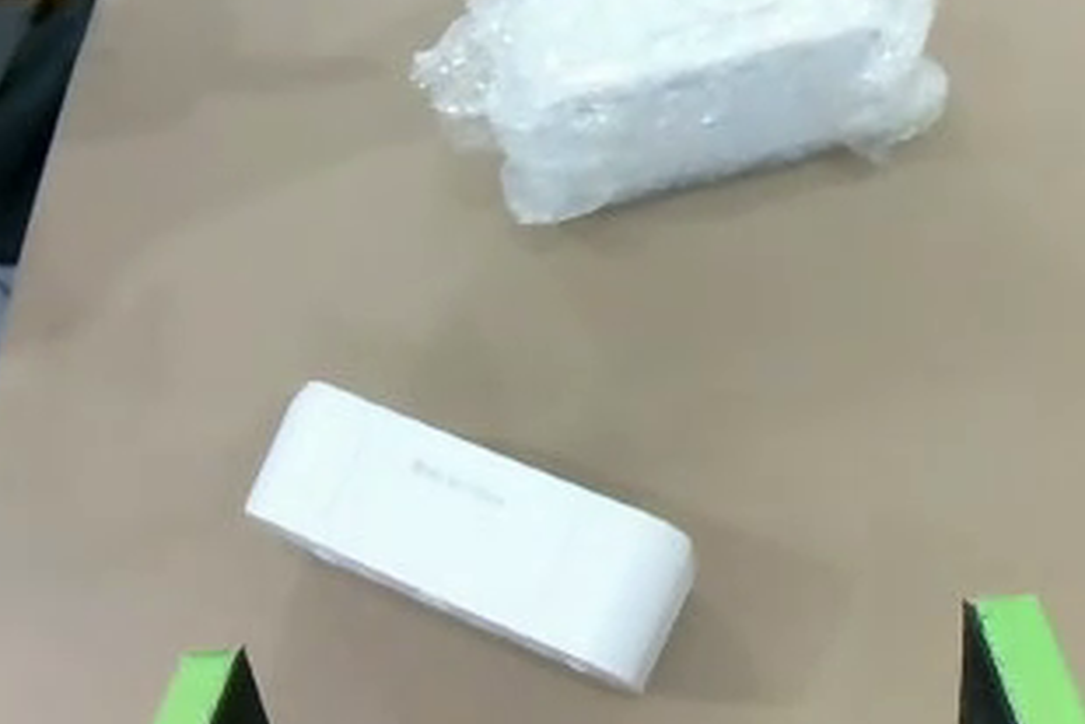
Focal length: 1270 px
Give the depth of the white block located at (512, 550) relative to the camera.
approximately 37 centimeters

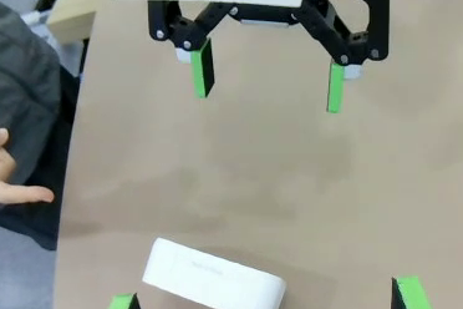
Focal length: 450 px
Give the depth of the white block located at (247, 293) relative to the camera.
approximately 41 centimeters

